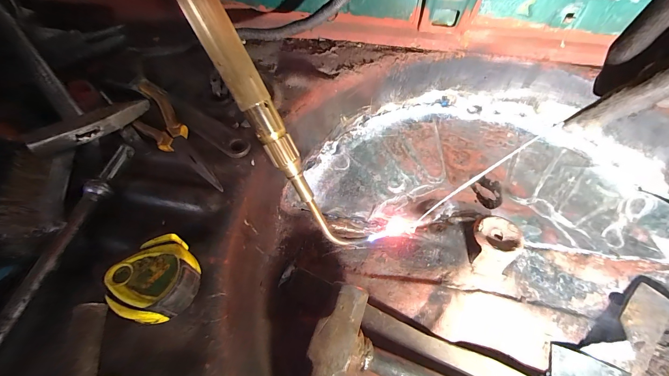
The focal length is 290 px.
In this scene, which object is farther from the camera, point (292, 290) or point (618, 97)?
point (292, 290)

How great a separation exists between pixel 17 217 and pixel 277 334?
28.2cm

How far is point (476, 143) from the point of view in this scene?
50.7cm

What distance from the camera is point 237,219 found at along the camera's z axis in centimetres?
32.2

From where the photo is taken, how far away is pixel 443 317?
0.351m

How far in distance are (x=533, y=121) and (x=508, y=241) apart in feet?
0.886

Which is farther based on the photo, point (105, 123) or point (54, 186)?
point (105, 123)

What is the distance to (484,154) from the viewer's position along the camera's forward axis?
0.493m

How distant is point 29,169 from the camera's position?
0.302 meters

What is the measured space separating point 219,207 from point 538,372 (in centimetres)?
40.5

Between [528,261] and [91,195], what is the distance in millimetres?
529

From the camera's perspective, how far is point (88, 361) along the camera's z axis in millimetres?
222

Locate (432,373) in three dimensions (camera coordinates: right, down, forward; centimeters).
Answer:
(10.4, 19.6, 30.9)

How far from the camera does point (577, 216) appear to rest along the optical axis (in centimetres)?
42.8

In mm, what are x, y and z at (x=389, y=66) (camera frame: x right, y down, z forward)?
(83, -186, 445)

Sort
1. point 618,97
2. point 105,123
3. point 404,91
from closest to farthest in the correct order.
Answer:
point 618,97
point 105,123
point 404,91

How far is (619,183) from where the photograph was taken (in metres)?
0.447

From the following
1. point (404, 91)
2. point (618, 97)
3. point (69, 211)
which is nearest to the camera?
point (618, 97)

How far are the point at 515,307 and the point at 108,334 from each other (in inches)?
16.75

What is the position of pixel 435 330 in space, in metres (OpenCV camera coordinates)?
(0.121, 0.171, 0.350)

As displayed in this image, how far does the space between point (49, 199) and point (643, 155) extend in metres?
0.748

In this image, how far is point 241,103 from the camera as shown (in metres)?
0.235
